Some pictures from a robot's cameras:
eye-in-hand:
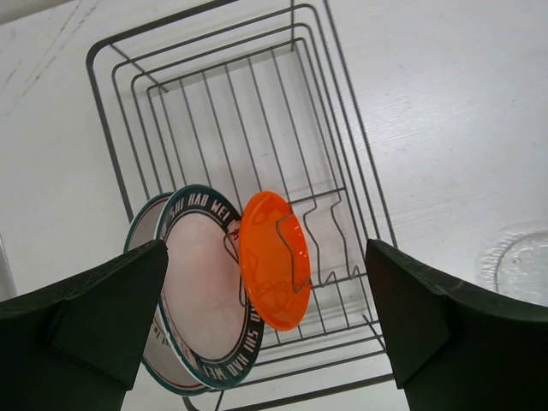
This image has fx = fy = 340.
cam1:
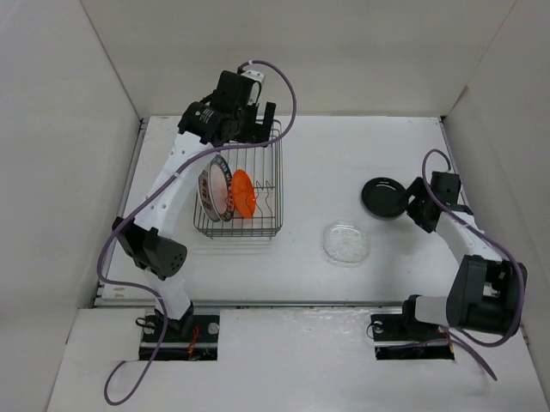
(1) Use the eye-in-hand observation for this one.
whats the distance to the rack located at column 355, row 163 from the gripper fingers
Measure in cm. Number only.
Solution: 30.9
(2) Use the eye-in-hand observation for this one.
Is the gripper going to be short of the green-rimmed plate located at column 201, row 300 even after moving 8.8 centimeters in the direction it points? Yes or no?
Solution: no
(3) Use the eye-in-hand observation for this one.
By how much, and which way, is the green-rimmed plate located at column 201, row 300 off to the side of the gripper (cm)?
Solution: 6.7 left
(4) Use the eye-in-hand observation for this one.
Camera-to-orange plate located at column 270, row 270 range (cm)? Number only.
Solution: 33.7
